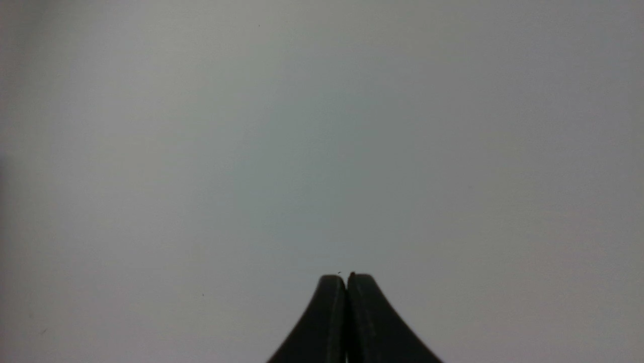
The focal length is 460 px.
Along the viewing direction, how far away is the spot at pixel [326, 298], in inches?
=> about 3.9in
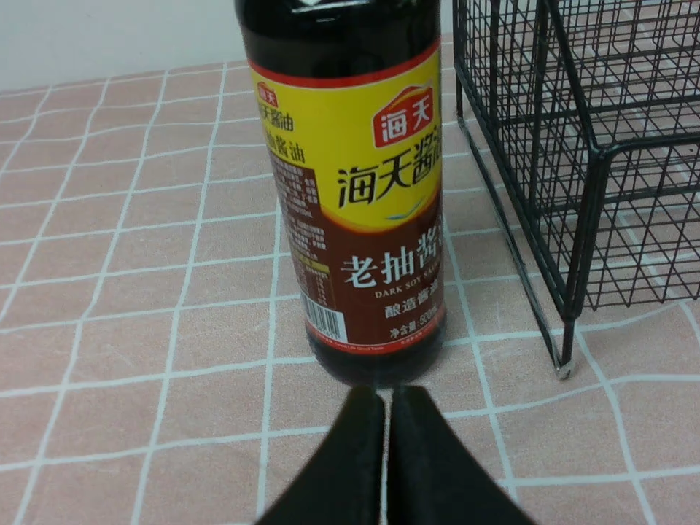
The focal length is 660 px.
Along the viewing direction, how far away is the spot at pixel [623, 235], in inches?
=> about 13.5in
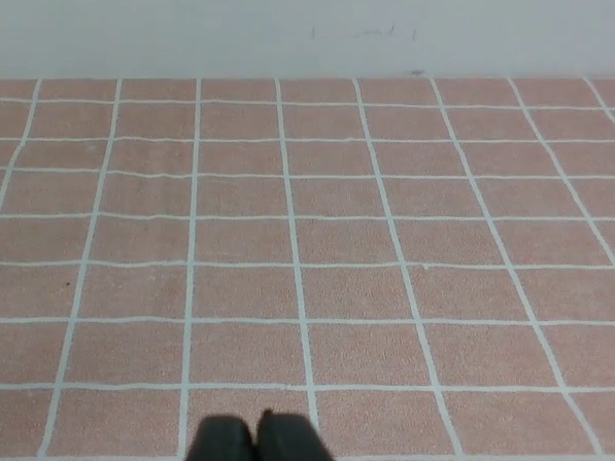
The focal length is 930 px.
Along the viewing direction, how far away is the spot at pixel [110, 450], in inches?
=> about 12.8in
